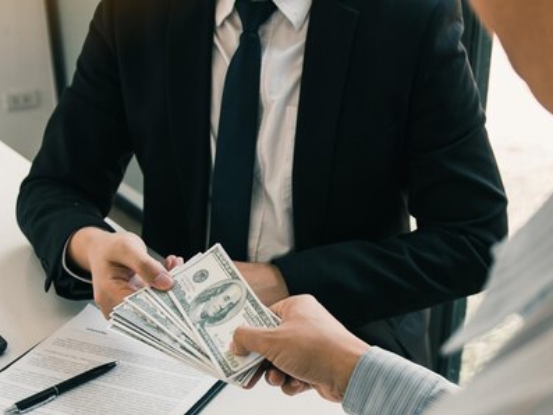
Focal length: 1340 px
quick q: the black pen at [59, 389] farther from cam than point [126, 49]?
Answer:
Nope
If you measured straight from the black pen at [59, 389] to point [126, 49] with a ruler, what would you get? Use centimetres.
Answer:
Around 56.3 cm
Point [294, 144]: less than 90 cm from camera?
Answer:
Nope
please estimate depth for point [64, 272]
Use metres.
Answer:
Around 1.659 m
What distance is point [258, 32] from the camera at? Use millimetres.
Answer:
Around 1735 mm
